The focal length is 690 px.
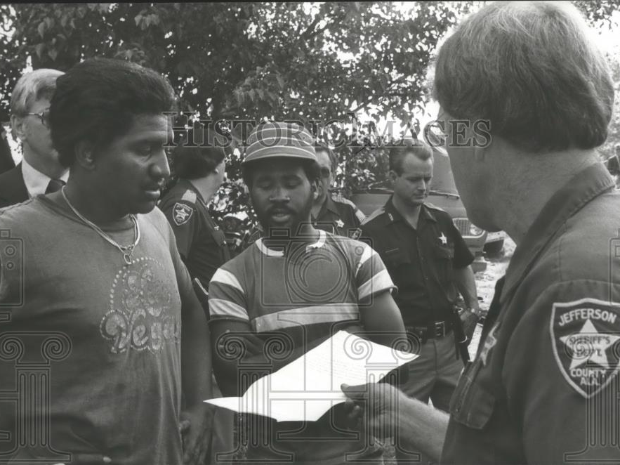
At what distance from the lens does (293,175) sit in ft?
9.10

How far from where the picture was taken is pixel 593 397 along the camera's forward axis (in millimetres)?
1201

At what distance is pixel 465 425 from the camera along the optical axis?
144cm

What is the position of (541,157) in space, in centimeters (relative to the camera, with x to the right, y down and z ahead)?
(50, -16, 148)

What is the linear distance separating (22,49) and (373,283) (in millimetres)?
4110

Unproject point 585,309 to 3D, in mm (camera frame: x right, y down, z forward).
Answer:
(482, 134, 1198)

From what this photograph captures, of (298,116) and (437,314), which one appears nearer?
(437,314)

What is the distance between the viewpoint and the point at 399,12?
5769 millimetres

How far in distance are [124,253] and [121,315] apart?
21cm

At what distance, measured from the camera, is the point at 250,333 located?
8.54ft

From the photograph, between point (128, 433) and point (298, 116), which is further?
point (298, 116)

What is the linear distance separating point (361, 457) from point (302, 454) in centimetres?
23

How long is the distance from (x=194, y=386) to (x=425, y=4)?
13.9 feet

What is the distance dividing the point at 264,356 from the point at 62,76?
1.21 m

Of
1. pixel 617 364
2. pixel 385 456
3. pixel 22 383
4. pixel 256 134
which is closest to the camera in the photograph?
pixel 617 364

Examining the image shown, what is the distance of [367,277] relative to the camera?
107 inches

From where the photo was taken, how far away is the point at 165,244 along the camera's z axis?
95.4 inches

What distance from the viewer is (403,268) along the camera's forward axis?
4364 mm

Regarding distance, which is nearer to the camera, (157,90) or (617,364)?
(617,364)

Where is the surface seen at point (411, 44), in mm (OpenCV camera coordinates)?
(842, -1564, 5721)

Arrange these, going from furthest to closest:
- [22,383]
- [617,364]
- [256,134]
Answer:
[256,134], [22,383], [617,364]

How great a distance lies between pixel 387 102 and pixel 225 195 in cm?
158

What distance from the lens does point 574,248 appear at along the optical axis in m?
1.26
